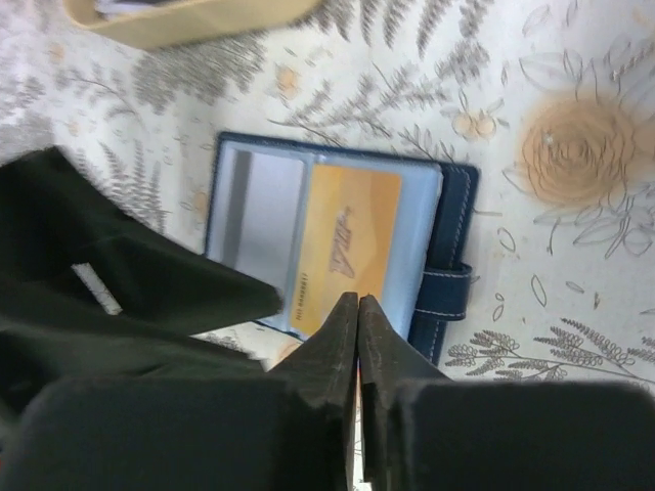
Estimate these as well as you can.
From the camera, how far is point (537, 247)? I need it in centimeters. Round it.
The camera sees point (537, 247) at a depth of 18 centimeters.
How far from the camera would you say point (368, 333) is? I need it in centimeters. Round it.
From the viewpoint of this photo, point (368, 333) is 11 centimeters away.
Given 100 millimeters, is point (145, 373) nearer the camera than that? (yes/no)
no
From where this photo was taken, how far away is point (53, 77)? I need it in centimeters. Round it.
From where the picture was taken, point (53, 77) is about 38 centimeters away.
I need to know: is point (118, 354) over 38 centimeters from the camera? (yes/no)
no
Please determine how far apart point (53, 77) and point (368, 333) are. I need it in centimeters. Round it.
The estimated distance from point (368, 333) to point (53, 77) is 39 centimeters.
